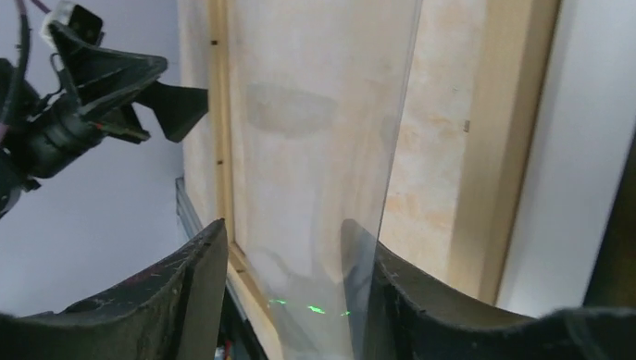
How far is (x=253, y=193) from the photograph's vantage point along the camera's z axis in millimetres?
372

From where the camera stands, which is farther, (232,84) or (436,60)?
(232,84)

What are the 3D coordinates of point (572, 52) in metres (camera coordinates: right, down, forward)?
(0.072, -0.036, 0.116)

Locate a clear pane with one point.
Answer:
[319,115]

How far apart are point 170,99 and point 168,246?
439 millimetres

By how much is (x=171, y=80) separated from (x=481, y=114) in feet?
1.947

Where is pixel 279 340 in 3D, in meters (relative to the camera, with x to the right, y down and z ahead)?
(-0.036, 0.146, 0.365)

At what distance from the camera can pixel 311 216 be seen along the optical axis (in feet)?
0.901

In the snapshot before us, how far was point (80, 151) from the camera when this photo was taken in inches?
15.55

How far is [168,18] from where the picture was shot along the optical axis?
591 millimetres

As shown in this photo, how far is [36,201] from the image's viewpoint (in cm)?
61.9

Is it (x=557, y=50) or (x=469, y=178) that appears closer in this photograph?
(x=557, y=50)

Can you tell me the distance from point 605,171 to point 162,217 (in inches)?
28.99

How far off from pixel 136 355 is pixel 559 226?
0.123 m

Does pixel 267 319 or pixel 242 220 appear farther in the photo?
pixel 242 220

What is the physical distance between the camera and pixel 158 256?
778 mm

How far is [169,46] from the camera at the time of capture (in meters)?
0.613

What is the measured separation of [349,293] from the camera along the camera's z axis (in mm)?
245
